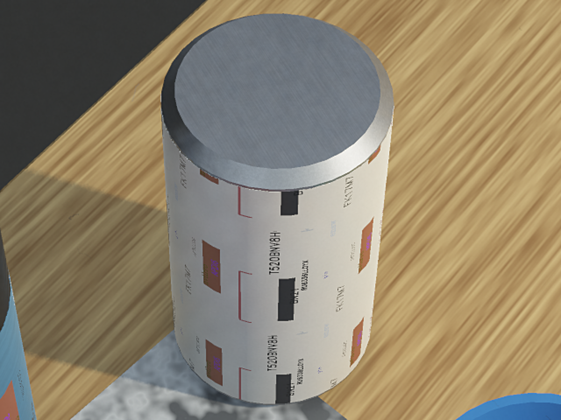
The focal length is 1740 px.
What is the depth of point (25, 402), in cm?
48.4
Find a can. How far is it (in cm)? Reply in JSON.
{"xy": [274, 203], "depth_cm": 47.7}
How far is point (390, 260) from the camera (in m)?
0.604
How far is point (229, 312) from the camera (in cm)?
52.5
